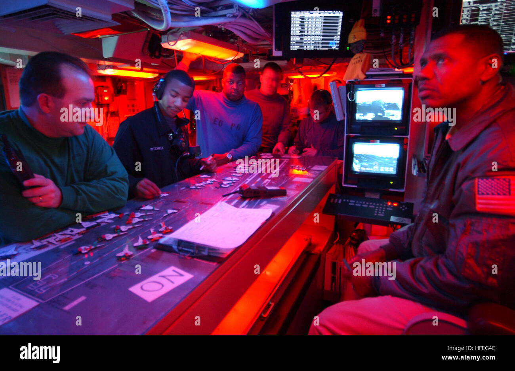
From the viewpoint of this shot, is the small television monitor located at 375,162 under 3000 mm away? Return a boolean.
True
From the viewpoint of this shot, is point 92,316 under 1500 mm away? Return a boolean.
True
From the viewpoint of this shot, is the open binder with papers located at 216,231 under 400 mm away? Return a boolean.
False
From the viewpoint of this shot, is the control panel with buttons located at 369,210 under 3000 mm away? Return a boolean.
True
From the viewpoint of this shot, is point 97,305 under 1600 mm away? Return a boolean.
True
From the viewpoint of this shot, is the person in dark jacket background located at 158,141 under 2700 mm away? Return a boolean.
True
